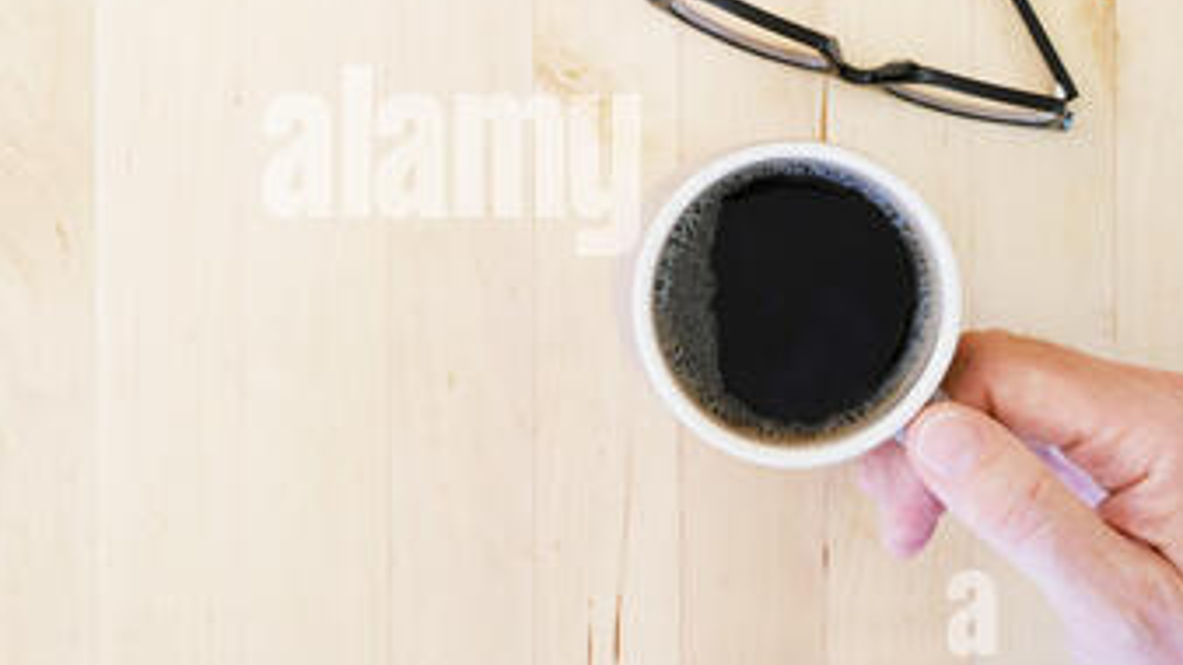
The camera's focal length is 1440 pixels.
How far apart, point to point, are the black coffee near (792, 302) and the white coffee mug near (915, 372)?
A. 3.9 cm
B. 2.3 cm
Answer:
A
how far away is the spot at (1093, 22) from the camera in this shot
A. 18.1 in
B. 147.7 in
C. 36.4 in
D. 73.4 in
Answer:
A
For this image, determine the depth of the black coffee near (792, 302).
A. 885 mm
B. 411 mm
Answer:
B
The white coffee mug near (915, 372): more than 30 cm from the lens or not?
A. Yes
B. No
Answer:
A
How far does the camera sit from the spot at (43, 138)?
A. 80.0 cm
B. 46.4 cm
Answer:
B
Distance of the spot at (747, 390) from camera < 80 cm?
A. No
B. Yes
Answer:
B
